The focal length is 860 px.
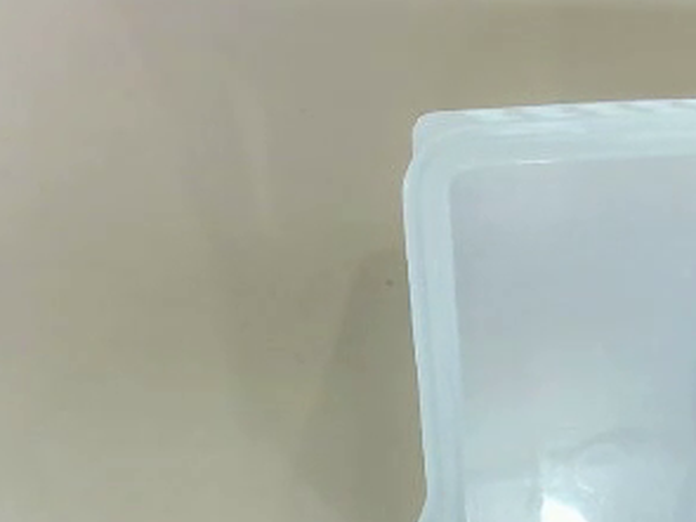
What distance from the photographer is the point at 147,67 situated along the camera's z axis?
217mm

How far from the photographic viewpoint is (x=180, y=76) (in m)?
0.22

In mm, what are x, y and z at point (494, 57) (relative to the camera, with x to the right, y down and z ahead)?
(38, -54, 221)

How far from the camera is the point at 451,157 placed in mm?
132

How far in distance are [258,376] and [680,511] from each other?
0.13m

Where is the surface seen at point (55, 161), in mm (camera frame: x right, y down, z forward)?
(-79, -28, 222)

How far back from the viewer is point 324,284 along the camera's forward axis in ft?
0.78

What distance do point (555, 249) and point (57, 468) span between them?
0.17m

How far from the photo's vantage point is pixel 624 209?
0.18 meters

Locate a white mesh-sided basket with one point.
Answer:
(642, 145)

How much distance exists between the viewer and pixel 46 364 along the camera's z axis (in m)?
0.24

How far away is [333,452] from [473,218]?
110 millimetres

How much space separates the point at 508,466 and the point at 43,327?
0.13 m

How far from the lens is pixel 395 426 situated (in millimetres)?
253

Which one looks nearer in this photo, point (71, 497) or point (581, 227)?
point (581, 227)

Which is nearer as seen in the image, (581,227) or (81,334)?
(581,227)

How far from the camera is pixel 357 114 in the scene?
8.83 inches
